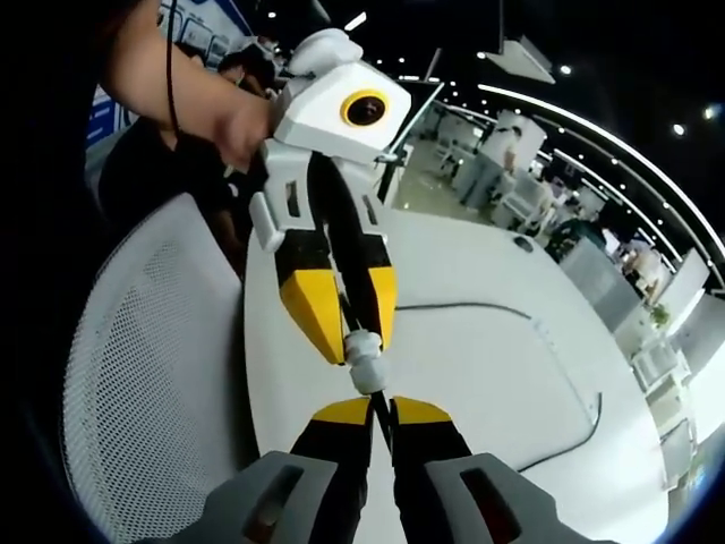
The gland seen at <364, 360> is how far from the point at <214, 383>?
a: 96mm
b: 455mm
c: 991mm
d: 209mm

d: 209mm

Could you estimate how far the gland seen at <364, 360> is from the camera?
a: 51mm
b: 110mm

b: 110mm

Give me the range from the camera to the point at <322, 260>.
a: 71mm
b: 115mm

b: 115mm

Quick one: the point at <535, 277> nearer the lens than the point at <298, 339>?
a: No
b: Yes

a: No

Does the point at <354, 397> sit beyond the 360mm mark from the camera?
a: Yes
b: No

b: No

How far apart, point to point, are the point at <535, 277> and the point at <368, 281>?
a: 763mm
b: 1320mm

a: 763mm

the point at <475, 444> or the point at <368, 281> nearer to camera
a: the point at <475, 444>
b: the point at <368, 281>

b: the point at <368, 281>

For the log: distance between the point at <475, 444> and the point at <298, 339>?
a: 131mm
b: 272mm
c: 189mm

b: 272mm

